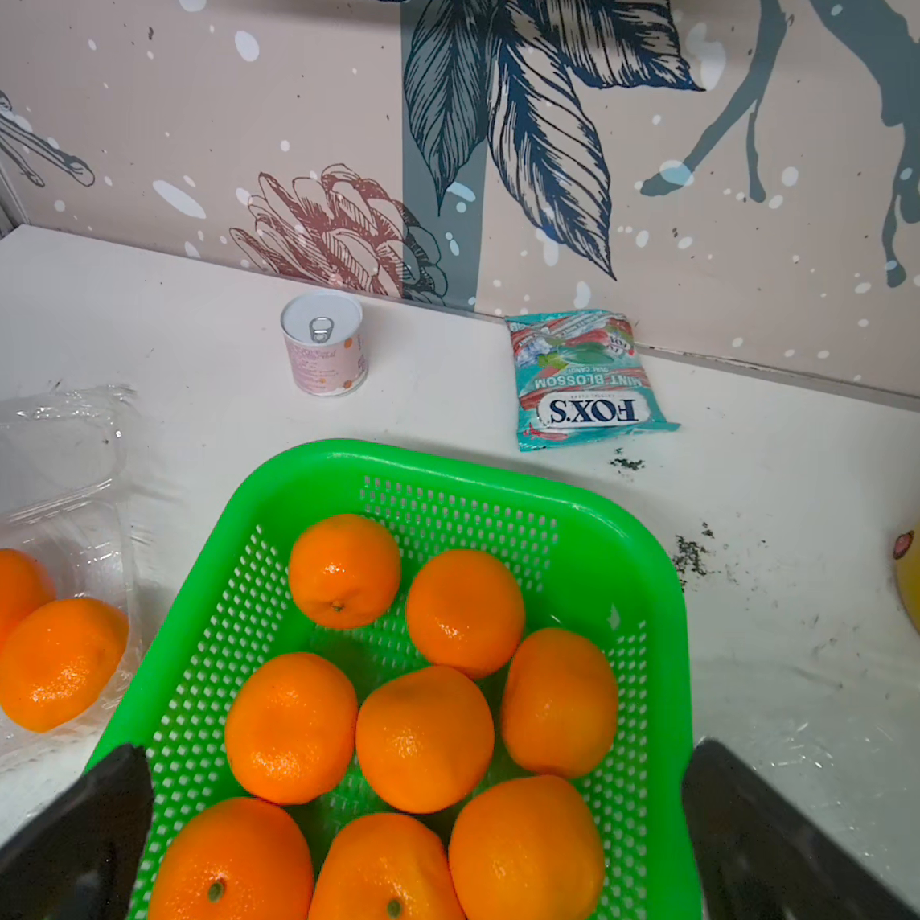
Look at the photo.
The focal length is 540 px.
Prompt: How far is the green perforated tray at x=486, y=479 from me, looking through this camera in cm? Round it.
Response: ~34 centimeters

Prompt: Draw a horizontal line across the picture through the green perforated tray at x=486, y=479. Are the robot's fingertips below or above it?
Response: below

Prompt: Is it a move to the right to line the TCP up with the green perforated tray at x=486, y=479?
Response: yes

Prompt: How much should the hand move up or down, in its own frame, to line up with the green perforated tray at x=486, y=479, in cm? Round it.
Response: 7 centimeters down

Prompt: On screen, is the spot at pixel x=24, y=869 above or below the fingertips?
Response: below

